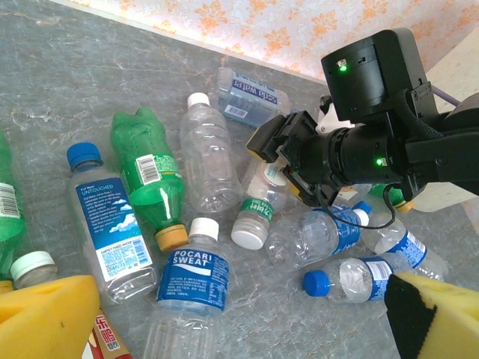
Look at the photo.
Looking from the gripper camera, is the Pocari Sweat bottle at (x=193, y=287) or the white cap at (x=203, y=226) the one farther from the fingertips? white cap
Which way — left or right — should the gripper slide to line up with the yellow cap at (x=172, y=237)? left
Would the fingertips end up short of the yellow cap at (x=172, y=237) if the gripper moved forward exactly 30 cm? No.
